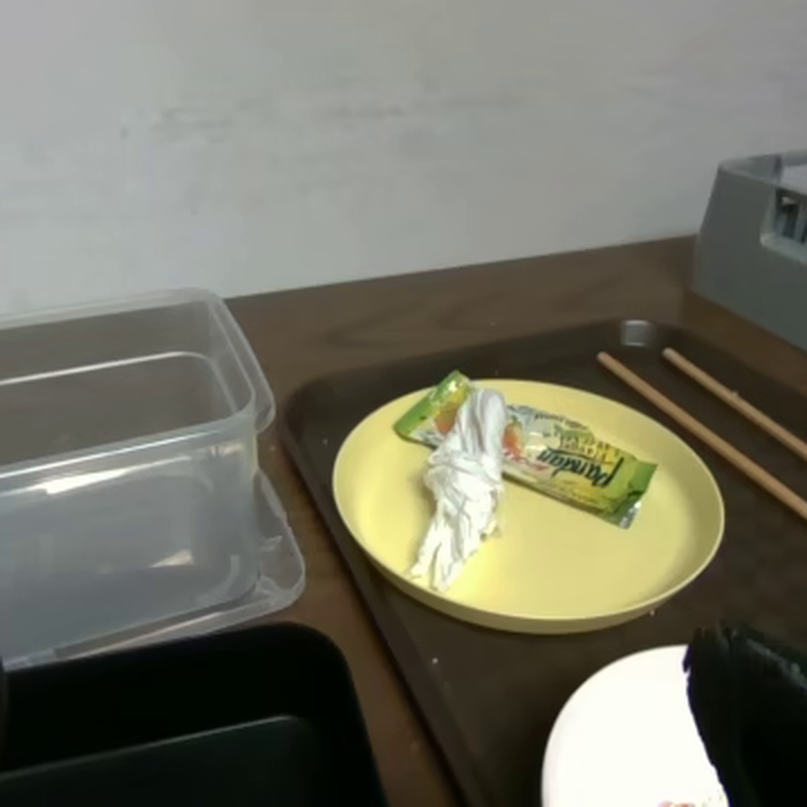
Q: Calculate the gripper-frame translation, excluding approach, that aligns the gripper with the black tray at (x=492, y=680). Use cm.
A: 5.9 right / 14.7 down
